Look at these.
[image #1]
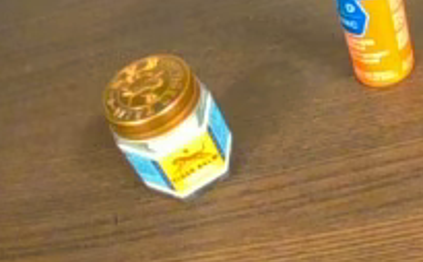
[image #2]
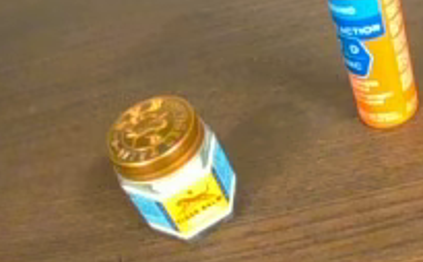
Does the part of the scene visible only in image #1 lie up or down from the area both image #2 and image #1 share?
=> down
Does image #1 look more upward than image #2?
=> no
